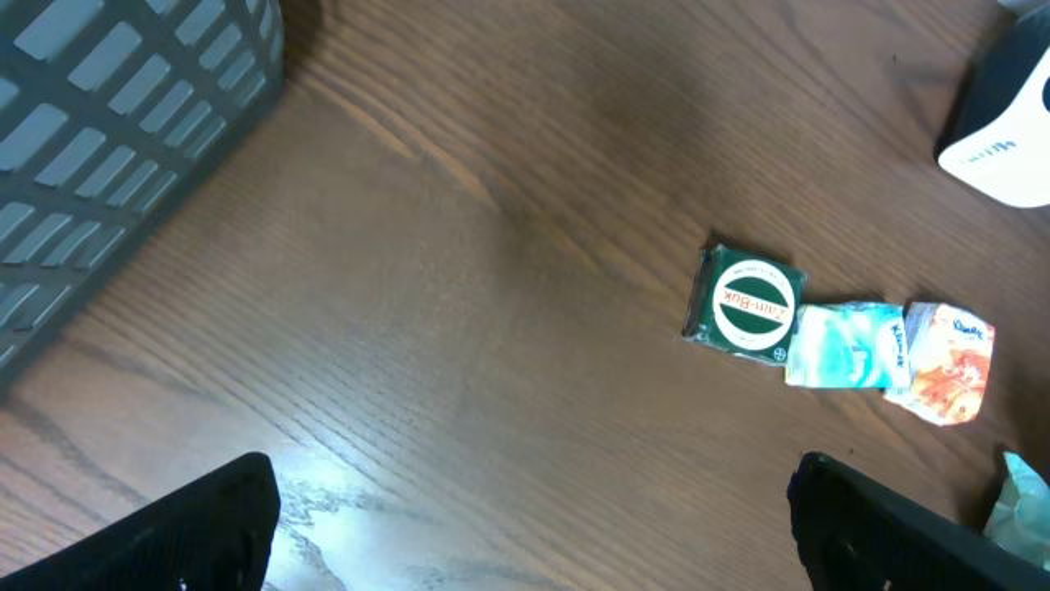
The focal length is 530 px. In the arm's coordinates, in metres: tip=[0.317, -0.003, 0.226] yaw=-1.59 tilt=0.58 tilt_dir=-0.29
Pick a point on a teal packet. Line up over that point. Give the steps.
Teal packet: at (847, 353)
Going straight down, the gripper lands at: (459, 390)
Offset right in the picture ≈ 0.239 m
Offset up in the picture ≈ 0.024 m
Picture right, in the arm's axes = (cos(yaw), sin(yaw)) = (cos(-1.59), sin(-1.59)) = (-0.019, -1.000)
Picture up, in the arm's axes = (-sin(yaw), cos(yaw)) = (1.000, -0.019)
Move = offset right × picture right + offset up × picture up = 0.239 × (-0.019, -1.000) + 0.024 × (1.000, -0.019) = (0.019, -0.239) m
Target = tip + move = (0.317, -0.003) + (0.019, -0.239) = (0.336, -0.242) m
Length of the move = √(0.019² + (-0.239)²) = 0.240 m
Lined up already (within 0.02 m)? 0.240 ≥ 0.02, so no
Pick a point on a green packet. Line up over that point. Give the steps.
Green packet: at (745, 297)
Going straight down, the gripper lands at: (459, 390)
Offset right in the picture ≈ 0.173 m
Offset up in the picture ≈ 0.058 m
Picture right, in the arm's axes = (cos(yaw), sin(yaw)) = (cos(-1.59), sin(-1.59)) = (-0.019, -1.000)
Picture up, in the arm's axes = (-sin(yaw), cos(yaw)) = (1.000, -0.019)
Move = offset right × picture right + offset up × picture up = 0.173 × (-0.019, -1.000) + 0.058 × (1.000, -0.019) = (0.055, -0.174) m
Target = tip + move = (0.317, -0.003) + (0.055, -0.174) = (0.372, -0.177) m
Length of the move = √(0.055² + (-0.174)²) = 0.182 m
Lined up already (within 0.02 m)? 0.182 ≥ 0.02, so no
